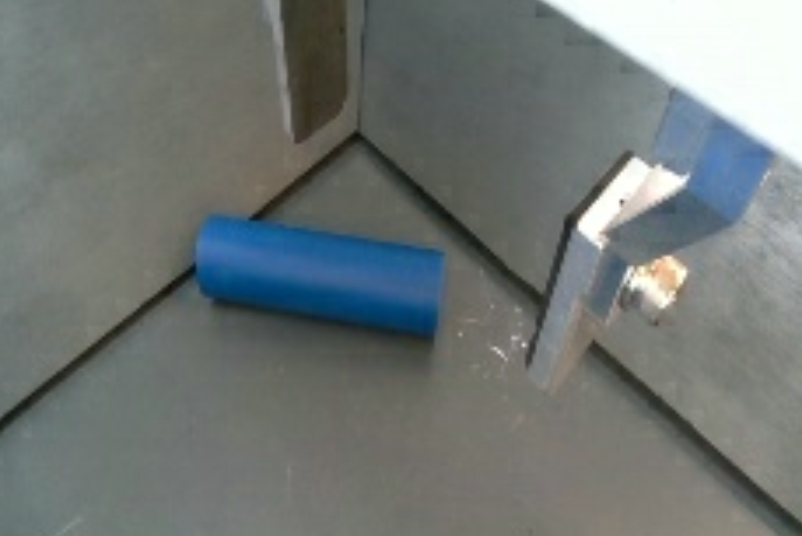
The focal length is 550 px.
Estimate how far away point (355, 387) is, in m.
0.331
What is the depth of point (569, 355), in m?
0.138
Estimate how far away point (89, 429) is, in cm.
31.7
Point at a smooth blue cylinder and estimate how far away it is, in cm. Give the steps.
Pixel: (243, 260)
Endpoints: (198, 254), (440, 295)
Span in the image = √((440 - 198)² + (295 - 254)²) = 245 px
Physical span ≈ 14.7 cm
Distance from the camera = focal length × physical span / span in the image = 550 × 14.7 / 245 = 33.0 cm
